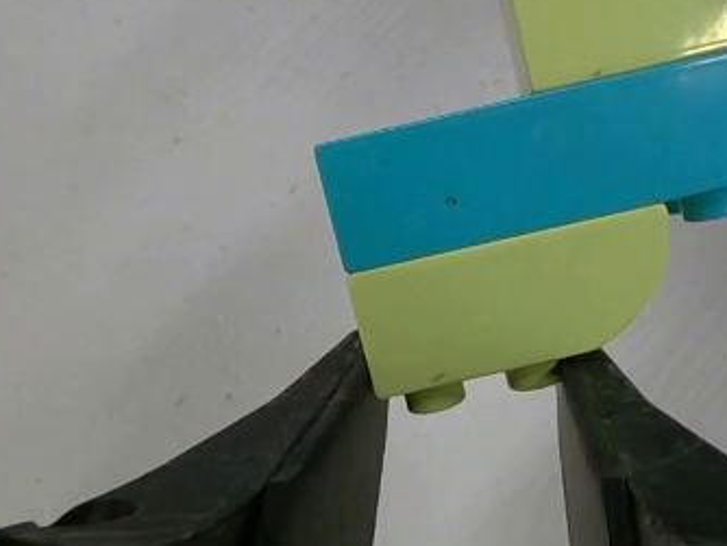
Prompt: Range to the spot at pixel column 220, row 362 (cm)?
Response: The depth is 33.3 centimeters.

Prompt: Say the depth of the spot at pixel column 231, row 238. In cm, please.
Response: Depth: 34.5 centimeters.

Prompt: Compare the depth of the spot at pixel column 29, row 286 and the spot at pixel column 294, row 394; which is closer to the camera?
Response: That would be the spot at pixel column 294, row 394.

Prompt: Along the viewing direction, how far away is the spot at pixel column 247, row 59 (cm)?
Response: The camera is 36.4 centimeters from the spot at pixel column 247, row 59.

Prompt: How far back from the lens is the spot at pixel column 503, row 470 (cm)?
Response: 30.2 centimeters or so.

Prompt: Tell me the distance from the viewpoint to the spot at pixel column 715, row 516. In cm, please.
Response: Depth: 6.7 centimeters.

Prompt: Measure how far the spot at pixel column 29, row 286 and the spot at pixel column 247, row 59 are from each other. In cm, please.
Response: Somewhere around 12.4 centimeters.

